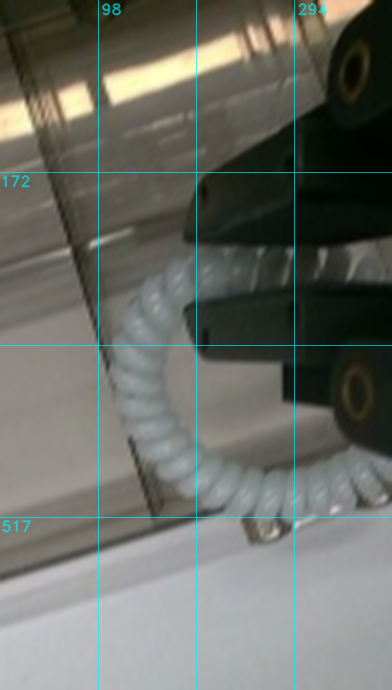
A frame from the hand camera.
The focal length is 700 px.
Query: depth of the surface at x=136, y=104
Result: The surface at x=136, y=104 lies at roughly 18.4 cm from the camera.
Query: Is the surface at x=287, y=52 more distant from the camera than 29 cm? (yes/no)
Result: No
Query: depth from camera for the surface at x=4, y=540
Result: The estimated depth of the surface at x=4, y=540 from the camera is 17.3 cm.
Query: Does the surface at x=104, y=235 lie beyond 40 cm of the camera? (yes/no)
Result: No
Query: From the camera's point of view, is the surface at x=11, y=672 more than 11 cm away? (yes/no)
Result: Yes
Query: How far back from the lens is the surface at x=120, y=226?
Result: The photo places the surface at x=120, y=226 at a depth of 18.1 cm.
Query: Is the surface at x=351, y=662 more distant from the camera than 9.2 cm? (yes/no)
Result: Yes
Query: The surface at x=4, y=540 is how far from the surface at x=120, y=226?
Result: A string stretched from the surface at x=120, y=226 to the surface at x=4, y=540 would measure 8.4 cm.
